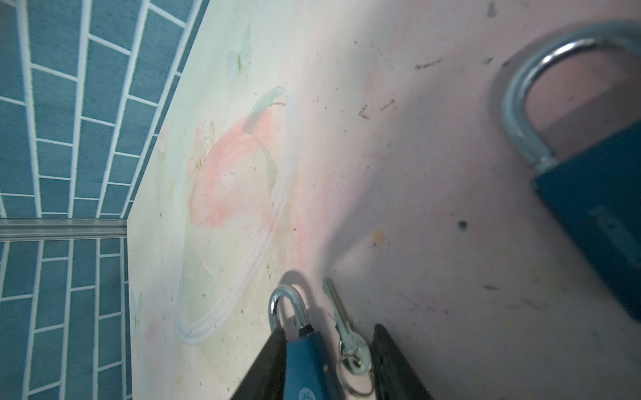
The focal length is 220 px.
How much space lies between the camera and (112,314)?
488 millimetres

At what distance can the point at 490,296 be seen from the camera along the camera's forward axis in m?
0.073

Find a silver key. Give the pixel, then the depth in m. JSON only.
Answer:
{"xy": [339, 317], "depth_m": 0.109}

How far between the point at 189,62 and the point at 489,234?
35.6 centimetres

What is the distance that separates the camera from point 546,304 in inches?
2.54

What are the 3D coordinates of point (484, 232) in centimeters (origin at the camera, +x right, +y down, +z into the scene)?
(5.2, 0.7, 7.5)

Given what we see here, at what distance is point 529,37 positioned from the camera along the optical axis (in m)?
0.070

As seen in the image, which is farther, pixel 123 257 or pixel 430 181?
pixel 123 257

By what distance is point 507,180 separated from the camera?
0.235ft

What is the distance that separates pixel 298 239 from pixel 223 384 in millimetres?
149

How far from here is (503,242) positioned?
7.2 cm

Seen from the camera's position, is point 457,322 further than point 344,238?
No

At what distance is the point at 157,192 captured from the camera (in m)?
0.361

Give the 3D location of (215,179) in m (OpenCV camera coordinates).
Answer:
(-0.105, -0.027, 0.216)

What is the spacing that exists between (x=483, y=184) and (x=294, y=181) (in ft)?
0.317

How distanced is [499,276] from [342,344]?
7.1cm

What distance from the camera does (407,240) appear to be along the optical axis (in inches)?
3.61
